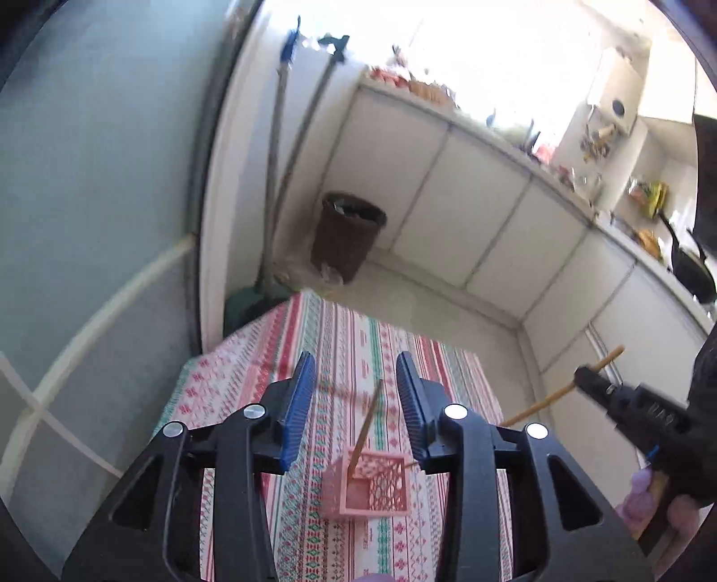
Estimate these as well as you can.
Teleop here, how wide is the dark bin at x=349, y=227 so I can set the jaws? No need to be exact. Answer in a sentence.

The physical width of the dark bin at x=349, y=227 comes out to 209 mm.

depth of the dark bin at x=349, y=227
No need to be exact. Answer in a sentence.

Relative to the camera, the dark bin at x=349, y=227 sits at a depth of 918 mm.

Estimate how far from the lens the pink basket at x=377, y=489 is. No need to be exact. Answer in a sentence.

From the viewpoint of this photo, the pink basket at x=377, y=489 is 283 mm away.

